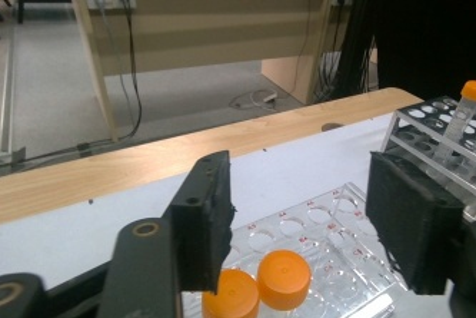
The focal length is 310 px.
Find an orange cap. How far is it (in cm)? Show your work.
Location: (285, 270)
Opposite edges: (284, 251), (284, 310)
Size in the image = 310 - 251 = 59 px
Physical size: about 2.2 cm
Distance from the camera = focal length * physical size / size in the image = 310 * 2.2 / 59 = 11.6 cm
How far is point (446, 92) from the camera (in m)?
1.199
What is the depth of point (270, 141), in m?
0.450
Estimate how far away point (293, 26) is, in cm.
162.2
